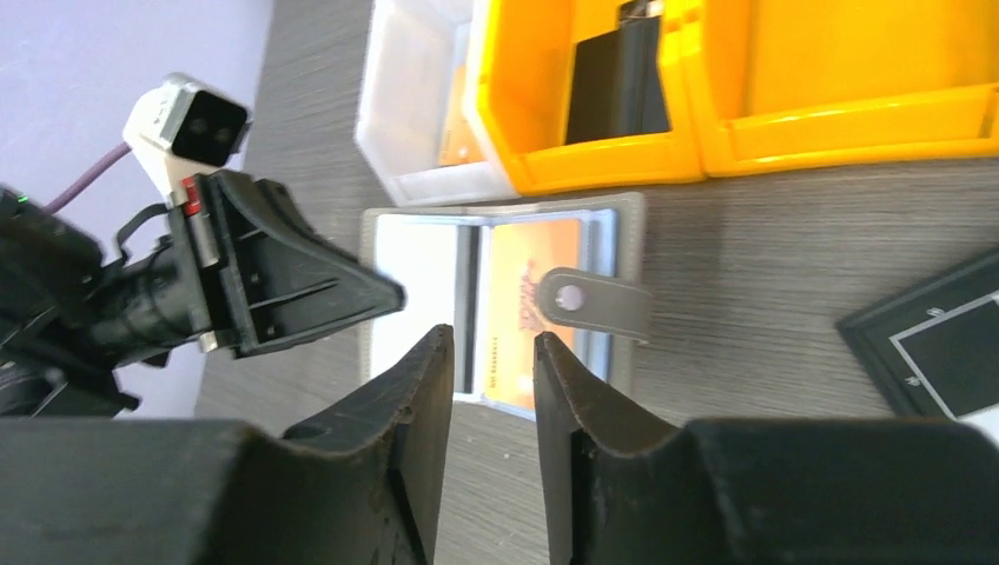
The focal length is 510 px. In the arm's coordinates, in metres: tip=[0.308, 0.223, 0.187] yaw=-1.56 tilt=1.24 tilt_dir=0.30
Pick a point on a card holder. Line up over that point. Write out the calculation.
Card holder: at (588, 300)
Spot straight below the gripper: (615, 362)
Error right in the image ~ 0.006 m (measured in the arm's xy plane; from this camera angle, the point appears left of the landing spot)
Error up in the image ~ 0.019 m
Image right, in the arm's axes = (cos(yaw), sin(yaw)) = (cos(-1.56), sin(-1.56)) = (0.011, -1.000)
Image up, in the arm's axes = (-sin(yaw), cos(yaw)) = (1.000, 0.011)
Move = error right * image right + error up * image up = 0.006 * (0.011, -1.000) + 0.019 * (1.000, 0.011) = (0.019, -0.006) m
Goal = tip + move = (0.308, 0.223) + (0.019, -0.006) = (0.327, 0.217) m
Length of the move = sqrt(0.019**2 + (-0.006)**2) = 0.01992 m
Lined up before the move (within 0.02 m)? 0.01992 < 0.02, so yes
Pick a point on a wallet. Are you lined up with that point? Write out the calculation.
Wallet: at (515, 271)
Spot straight below the gripper: (615, 362)
Error right in the image ~ -0.048 m
Error up in the image ~ 0.046 m
Image right, in the arm's axes = (cos(yaw), sin(yaw)) = (cos(-1.56), sin(-1.56)) = (0.011, -1.000)
Image up, in the arm's axes = (-sin(yaw), cos(yaw)) = (1.000, 0.011)
Move = error right * image right + error up * image up = -0.048 * (0.011, -1.000) + 0.046 * (1.000, 0.011) = (0.045, 0.049) m
Goal = tip + move = (0.308, 0.223) + (0.045, 0.049) = (0.353, 0.272) m
Length of the move = sqrt(0.045**2 + 0.049**2) = 0.067 m
Lined up (within 0.02 m)? 0.067 >= 0.02, so no
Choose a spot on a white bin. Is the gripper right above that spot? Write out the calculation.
White bin: at (421, 28)
Spot straight below the gripper: (615, 362)
Error right in the image ~ -0.171 m
Error up in the image ~ 0.277 m
Image right, in the arm's axes = (cos(yaw), sin(yaw)) = (cos(-1.56), sin(-1.56)) = (0.011, -1.000)
Image up, in the arm's axes = (-sin(yaw), cos(yaw)) = (1.000, 0.011)
Move = error right * image right + error up * image up = -0.171 * (0.011, -1.000) + 0.277 * (1.000, 0.011) = (0.275, 0.174) m
Goal = tip + move = (0.308, 0.223) + (0.275, 0.174) = (0.583, 0.397) m
Length of the move = sqrt(0.275**2 + 0.174**2) = 0.325 m
Lined up (within 0.02 m)? 0.325 >= 0.02, so no
